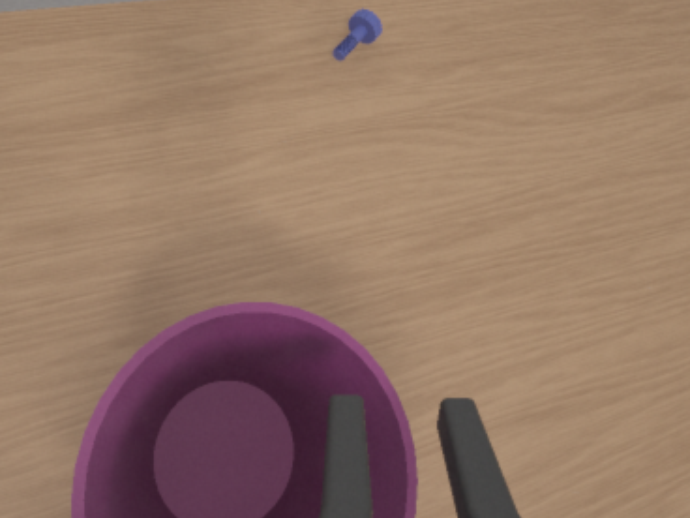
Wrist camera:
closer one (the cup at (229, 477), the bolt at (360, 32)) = The cup
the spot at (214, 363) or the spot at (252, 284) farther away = The spot at (252, 284)
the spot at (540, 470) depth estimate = 29 centimeters
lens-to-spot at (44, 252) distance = 25 centimeters
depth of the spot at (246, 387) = 25 centimeters
